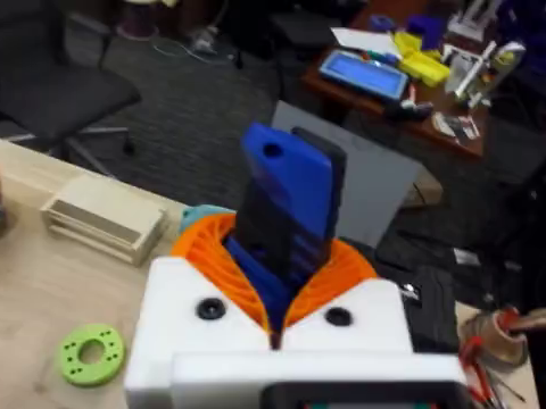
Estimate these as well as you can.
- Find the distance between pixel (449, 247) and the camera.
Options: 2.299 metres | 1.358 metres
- 2.299 metres
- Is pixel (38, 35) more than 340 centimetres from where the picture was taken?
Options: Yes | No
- No
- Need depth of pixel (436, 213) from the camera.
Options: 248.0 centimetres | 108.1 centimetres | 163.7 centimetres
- 248.0 centimetres
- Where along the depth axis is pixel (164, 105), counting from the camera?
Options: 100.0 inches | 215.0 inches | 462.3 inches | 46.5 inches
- 100.0 inches
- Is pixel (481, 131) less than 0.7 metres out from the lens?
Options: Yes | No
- No
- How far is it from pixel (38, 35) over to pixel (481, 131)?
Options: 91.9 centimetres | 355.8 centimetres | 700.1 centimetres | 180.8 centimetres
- 180.8 centimetres
